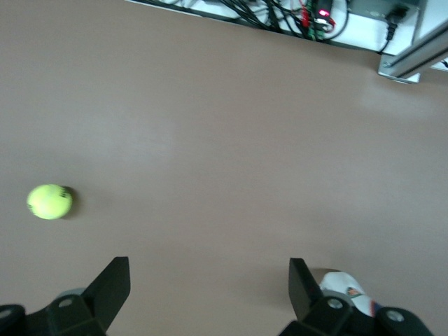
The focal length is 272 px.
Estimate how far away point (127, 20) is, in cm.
55.8
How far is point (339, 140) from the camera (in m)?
0.548
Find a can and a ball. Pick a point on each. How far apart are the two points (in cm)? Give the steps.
Can: pixel (345, 288), depth ≈ 48.1 cm
Ball: pixel (48, 202), depth ≈ 50.4 cm
Difference in the image plane ≈ 56.6 cm
Depth difference = 50.4 − 48.1 = 2.3 cm
Straight-line distance = √(difference in the image plane² + depth difference²) = √(56.6² + 2.3²) = 56.6 cm
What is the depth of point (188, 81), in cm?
55.4
